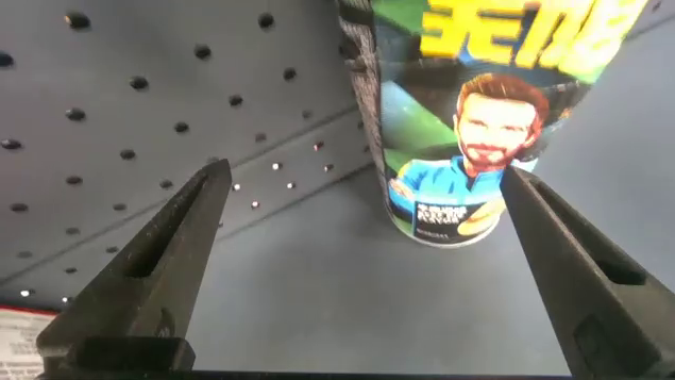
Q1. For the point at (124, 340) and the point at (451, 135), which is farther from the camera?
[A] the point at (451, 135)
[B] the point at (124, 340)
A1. [A] the point at (451, 135)

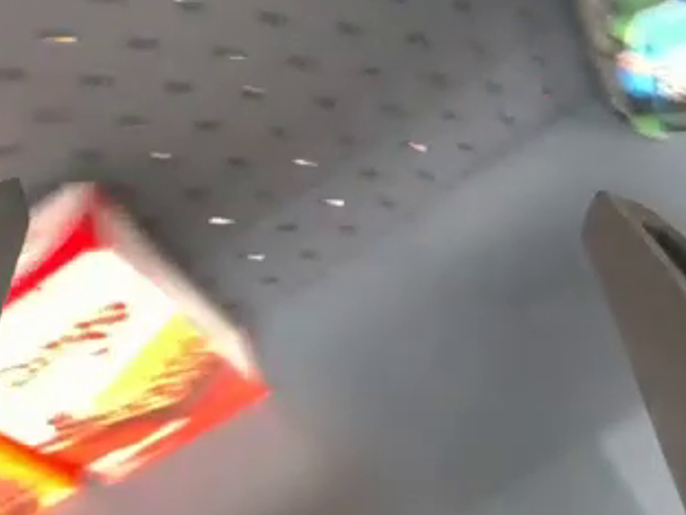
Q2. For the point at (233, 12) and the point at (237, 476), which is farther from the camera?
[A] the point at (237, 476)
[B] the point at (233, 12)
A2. [A] the point at (237, 476)

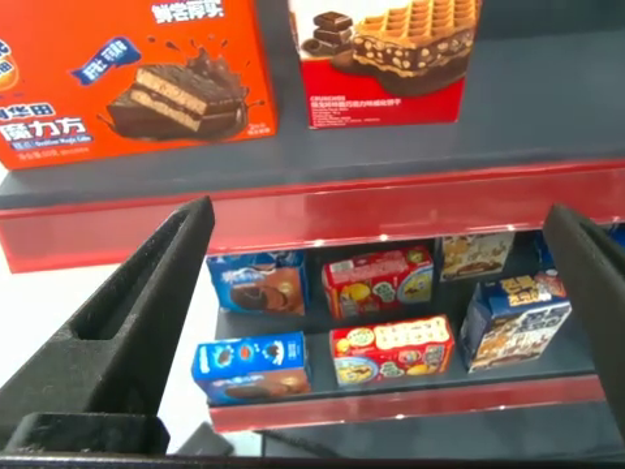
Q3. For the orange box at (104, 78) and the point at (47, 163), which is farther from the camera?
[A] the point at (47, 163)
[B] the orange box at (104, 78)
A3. [A] the point at (47, 163)

